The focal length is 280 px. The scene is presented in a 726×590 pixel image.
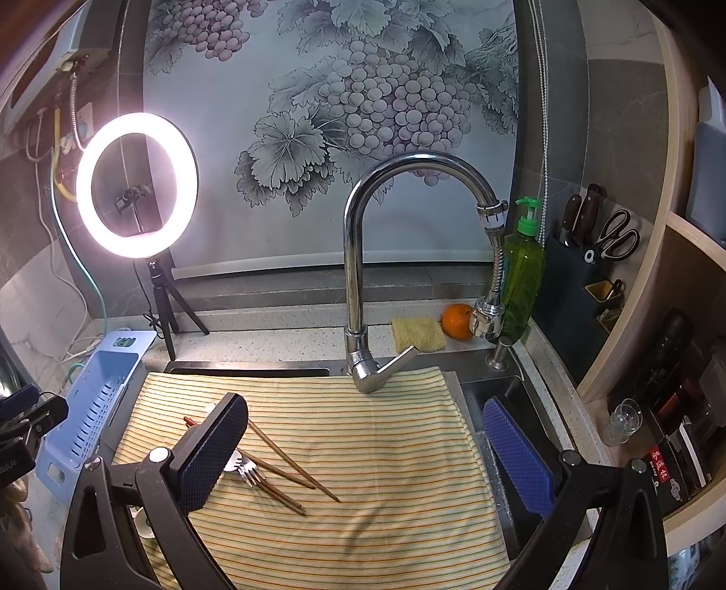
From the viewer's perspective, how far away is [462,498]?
255 mm

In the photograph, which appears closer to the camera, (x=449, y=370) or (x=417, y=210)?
(x=449, y=370)

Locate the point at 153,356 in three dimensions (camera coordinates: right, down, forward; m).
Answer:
(-0.477, 0.093, 0.497)

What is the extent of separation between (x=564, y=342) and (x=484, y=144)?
1.308 feet

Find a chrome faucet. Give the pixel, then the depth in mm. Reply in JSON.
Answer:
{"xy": [353, 272], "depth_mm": 343}

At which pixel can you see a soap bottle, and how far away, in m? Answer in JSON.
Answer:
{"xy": [522, 272], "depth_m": 0.411}

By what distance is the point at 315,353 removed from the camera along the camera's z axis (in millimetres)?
515

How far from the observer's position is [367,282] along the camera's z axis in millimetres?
549

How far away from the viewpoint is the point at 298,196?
0.48 metres

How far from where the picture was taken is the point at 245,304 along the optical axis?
54.5cm

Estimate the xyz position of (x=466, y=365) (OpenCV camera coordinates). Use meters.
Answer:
(0.181, 0.089, 0.473)

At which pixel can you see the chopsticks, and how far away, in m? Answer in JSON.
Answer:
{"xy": [291, 463], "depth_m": 0.300}

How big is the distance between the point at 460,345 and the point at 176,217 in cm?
55.1

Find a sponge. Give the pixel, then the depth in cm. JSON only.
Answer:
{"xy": [418, 334], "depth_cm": 51.0}

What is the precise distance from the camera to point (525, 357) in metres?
0.48

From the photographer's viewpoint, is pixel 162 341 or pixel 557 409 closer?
pixel 557 409

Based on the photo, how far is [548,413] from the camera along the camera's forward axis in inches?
14.72

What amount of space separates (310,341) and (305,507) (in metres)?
0.33

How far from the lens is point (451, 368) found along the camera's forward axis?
0.47 m

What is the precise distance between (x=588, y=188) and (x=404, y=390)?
0.49 metres
